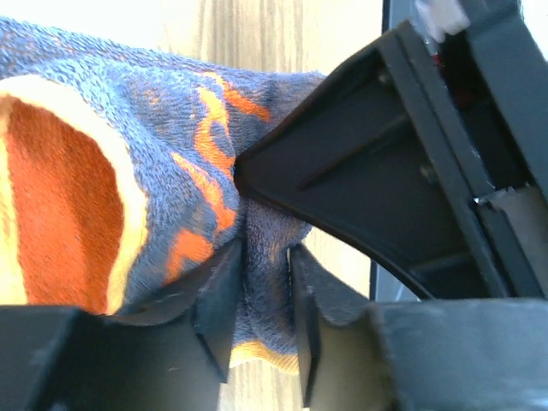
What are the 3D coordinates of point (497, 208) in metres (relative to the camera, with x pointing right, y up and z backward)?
(0.050, 0.000, -0.076)

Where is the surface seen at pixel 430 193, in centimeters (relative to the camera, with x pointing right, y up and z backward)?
(4.5, 0.5, -9.7)

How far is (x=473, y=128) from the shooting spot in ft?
0.285

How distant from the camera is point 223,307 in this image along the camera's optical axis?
0.113 meters

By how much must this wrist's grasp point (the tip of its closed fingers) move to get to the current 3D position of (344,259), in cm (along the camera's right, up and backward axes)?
(5.7, -2.1, -10.3)

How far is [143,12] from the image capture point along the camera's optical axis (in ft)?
0.361

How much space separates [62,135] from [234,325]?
0.091m

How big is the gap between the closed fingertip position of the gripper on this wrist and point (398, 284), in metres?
0.255

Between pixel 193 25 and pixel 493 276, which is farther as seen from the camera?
pixel 193 25

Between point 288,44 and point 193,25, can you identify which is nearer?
point 193,25

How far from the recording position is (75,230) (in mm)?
90

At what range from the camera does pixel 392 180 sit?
4.06 inches

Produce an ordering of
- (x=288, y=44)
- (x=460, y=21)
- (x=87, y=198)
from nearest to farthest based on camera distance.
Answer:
(x=460, y=21) → (x=87, y=198) → (x=288, y=44)

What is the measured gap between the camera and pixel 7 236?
0.259 feet

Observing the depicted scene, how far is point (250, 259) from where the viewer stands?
0.462ft

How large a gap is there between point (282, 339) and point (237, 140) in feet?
0.276

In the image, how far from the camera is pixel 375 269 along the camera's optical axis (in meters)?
0.306

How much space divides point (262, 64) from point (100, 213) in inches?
4.07

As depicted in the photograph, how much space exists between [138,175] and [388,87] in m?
0.076

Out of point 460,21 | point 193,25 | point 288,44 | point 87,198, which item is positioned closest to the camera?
point 460,21

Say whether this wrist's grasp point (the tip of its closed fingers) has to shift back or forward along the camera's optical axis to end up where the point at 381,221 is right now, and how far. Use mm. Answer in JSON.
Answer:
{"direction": "back", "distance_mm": 43}

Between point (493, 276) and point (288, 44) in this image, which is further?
point (288, 44)

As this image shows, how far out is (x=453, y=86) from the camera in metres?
0.089

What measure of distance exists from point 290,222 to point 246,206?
0.066 feet

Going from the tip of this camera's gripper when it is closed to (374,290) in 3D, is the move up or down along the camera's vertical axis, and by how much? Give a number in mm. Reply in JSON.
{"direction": "down", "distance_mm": 58}

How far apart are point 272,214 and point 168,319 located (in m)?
0.081

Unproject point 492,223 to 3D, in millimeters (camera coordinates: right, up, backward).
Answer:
(50, -3, -76)
